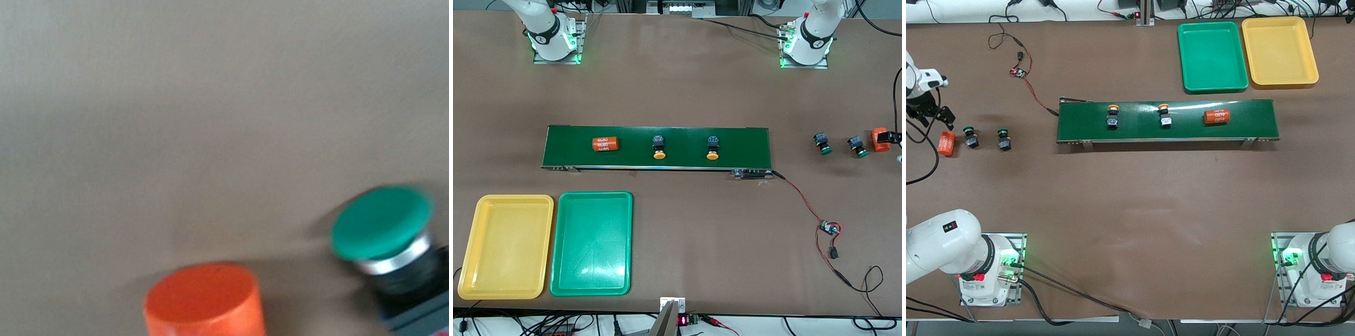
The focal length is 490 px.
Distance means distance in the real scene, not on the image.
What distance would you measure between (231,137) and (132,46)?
5.0 centimetres

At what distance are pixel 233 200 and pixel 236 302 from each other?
0.042 meters

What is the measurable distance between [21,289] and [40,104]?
0.086 meters

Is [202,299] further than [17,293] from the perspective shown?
No

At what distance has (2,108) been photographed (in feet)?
0.632

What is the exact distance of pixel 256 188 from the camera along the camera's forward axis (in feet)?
0.652

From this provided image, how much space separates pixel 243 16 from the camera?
0.179m

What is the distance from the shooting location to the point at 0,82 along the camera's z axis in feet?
0.623

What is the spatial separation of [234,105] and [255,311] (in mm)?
80

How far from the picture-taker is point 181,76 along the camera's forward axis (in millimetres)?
186

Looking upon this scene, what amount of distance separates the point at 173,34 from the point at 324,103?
61mm

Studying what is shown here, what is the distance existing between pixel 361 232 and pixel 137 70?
0.338ft

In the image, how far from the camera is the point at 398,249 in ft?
0.577

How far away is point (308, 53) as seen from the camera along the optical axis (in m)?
0.182

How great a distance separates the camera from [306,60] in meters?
0.183

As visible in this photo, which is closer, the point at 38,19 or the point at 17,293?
the point at 38,19

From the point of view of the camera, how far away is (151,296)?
195mm

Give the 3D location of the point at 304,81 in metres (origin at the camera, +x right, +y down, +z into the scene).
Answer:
(0.030, -0.032, 0.185)

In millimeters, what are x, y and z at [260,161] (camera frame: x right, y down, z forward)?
(14, -2, 195)

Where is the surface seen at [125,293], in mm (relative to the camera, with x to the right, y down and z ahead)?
(-44, 57, 216)
